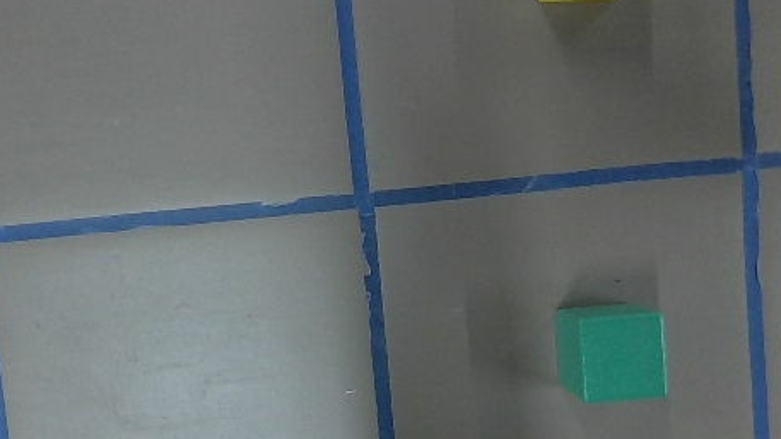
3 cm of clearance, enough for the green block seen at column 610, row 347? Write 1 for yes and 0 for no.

0

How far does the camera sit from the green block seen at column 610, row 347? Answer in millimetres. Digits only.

448

